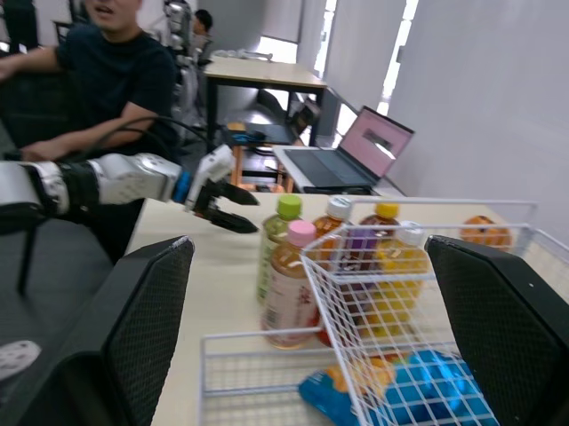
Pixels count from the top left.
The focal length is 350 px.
> Relative to the camera, is the spot at pixel 453,243 nearer than the spot at pixel 29,212?
Yes
> how far away is the spot at pixel 99,295 from the camera in this shot
Answer in centimeters.
6.5 centimeters
> From where this photo was taken, how far away is the spot at pixel 128,195 (centimeters)?
47.3 centimeters
> How far away does the spot at pixel 30,169 sit from the point where this was shot (centimeters)?
40.3 centimeters
> Estimate depth: the spot at pixel 78,193. Answer in centimeters.
43.6 centimeters
> What's the range from the camera to the spot at pixel 422,269 (centimeters)?
38.7 centimeters
> So how far is the spot at pixel 30,169 from the spot at pixel 422,269 (centimeters)?
46.6 centimeters
